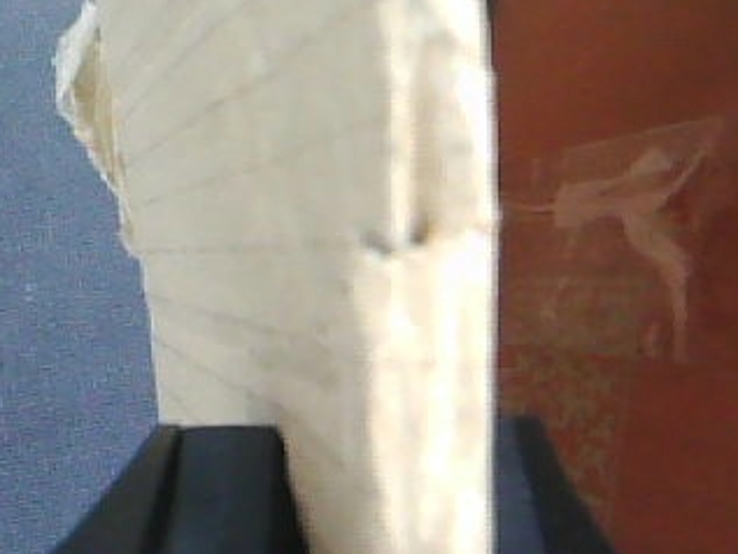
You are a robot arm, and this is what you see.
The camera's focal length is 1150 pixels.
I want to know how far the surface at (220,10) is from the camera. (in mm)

123mm

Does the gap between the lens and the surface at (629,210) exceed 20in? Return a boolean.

false

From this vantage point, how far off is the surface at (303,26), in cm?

10cm

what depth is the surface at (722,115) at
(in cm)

18cm

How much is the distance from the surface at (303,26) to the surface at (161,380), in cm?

11cm

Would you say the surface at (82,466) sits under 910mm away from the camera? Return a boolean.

true

